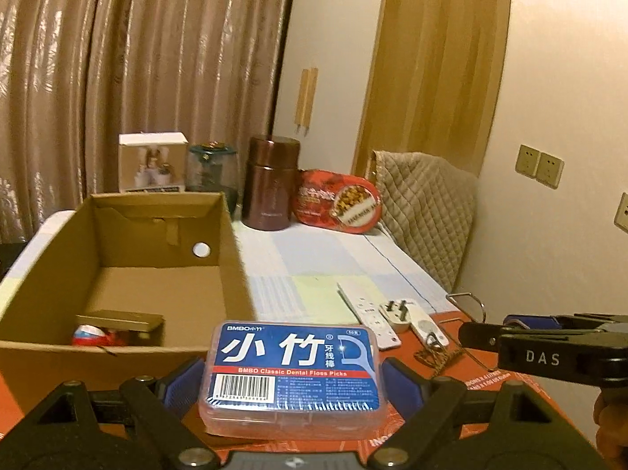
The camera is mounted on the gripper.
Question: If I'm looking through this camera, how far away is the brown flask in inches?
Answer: Approx. 25.5 inches

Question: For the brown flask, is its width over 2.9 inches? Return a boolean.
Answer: True

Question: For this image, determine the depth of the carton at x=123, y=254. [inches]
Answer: Approx. 19.3 inches

